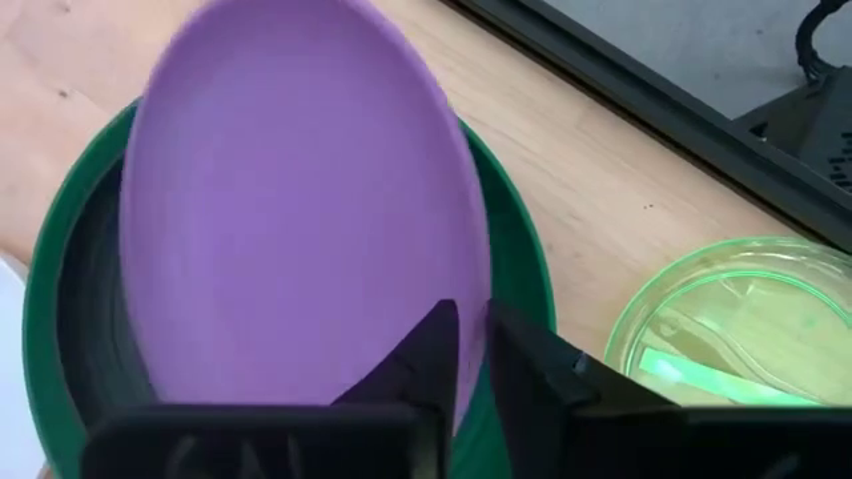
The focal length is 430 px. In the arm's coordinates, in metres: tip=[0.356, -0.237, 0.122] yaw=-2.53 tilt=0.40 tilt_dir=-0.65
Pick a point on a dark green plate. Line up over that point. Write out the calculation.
Dark green plate: pixel (87, 381)
Where the gripper would land: (477, 282)
Error right in the picture ~ -0.194 m
Error up in the picture ~ -0.050 m
Picture right, in the arm's axes = (cos(yaw), sin(yaw)) = (cos(-2.53), sin(-2.53)) = (-0.819, -0.574)
Picture up, in the arm's axes = (-sin(yaw), cos(yaw)) = (0.574, -0.819)
Move = error right * picture right + error up * picture up = -0.194 * (-0.819, -0.574) + (-0.050) * (0.574, -0.819) = (0.130, 0.152) m
Goal = tip + move = (0.356, -0.237) + (0.130, 0.152) = (0.486, -0.085) m
Distance to move = sqrt(0.130**2 + 0.152**2) = 0.200 m
Lined up before moving (within 0.02 m)? 0.200 >= 0.02, so no
